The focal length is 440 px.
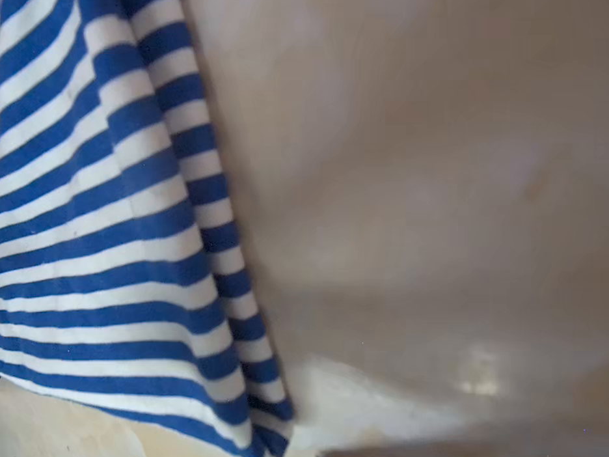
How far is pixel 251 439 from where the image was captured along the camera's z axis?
0.299 ft

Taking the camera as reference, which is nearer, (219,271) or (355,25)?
(355,25)

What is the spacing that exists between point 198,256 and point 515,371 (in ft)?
0.176

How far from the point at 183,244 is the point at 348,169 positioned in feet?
0.110

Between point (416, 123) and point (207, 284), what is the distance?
0.046m

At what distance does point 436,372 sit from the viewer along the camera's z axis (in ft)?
0.260

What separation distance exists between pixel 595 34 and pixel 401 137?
0.022 metres

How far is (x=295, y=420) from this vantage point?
3.92 inches

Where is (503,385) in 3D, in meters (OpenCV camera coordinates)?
(0.028, 0.022, 0.075)

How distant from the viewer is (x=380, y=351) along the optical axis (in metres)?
0.084

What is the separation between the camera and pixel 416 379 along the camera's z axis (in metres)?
0.082

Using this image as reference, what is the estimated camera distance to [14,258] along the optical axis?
0.125m

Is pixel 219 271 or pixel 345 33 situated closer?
pixel 345 33

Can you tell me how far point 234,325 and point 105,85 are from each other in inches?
2.07

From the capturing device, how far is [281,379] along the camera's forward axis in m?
0.098

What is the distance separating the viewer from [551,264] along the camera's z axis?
0.221ft

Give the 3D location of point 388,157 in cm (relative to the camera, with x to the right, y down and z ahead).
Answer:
(1.1, -1.0, 7.3)

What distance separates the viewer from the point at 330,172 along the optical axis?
0.079 metres

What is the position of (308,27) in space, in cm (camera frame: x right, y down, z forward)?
(0.0, -3.0, 7.3)

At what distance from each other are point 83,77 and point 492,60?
7.2 centimetres
